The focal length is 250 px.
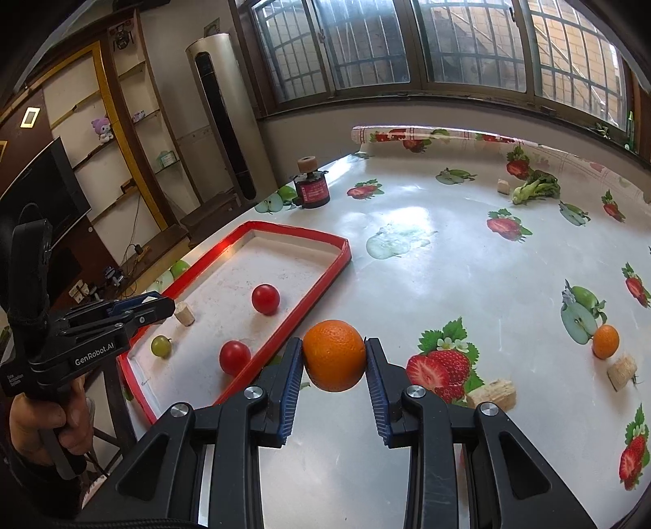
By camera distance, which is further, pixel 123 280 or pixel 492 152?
pixel 123 280

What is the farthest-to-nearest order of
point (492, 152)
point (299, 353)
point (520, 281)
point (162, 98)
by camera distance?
point (162, 98), point (492, 152), point (520, 281), point (299, 353)

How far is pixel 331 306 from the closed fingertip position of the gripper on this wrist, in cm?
14.2

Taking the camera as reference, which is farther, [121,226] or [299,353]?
[121,226]

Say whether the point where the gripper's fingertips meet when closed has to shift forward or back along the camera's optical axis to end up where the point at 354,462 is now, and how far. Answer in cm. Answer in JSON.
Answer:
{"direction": "forward", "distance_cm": 2.3}

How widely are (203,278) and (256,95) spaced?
2.057 m

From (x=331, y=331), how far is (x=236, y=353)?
0.146m

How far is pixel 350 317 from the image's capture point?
0.254m

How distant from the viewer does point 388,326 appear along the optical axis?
236 millimetres

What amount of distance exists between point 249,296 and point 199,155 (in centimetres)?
214.2

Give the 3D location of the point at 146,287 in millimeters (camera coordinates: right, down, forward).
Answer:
(-1322, 48, 1425)

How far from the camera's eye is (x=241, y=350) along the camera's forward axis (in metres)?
0.220

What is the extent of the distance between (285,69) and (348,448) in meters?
2.409

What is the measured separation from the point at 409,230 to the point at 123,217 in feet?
7.074

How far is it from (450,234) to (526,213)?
17.0 cm

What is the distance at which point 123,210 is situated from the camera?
142.5 cm

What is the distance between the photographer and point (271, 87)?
64.54 inches

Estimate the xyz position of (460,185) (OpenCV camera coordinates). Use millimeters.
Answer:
(249, -185, 417)

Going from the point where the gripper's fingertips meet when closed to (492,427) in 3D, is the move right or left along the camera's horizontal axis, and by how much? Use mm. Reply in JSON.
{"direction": "right", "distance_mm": 45}

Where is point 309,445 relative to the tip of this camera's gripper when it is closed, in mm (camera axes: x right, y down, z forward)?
(-19, 95, 39)

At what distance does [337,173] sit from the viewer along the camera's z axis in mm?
552

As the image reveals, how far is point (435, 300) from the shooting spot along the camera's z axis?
0.244 metres

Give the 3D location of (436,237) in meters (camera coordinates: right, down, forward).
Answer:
(0.141, -0.059, 0.317)

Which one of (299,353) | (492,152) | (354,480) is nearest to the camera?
(299,353)

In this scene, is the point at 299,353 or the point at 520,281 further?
the point at 520,281

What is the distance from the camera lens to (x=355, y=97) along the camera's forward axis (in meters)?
1.324

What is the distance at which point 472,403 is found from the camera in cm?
14.8
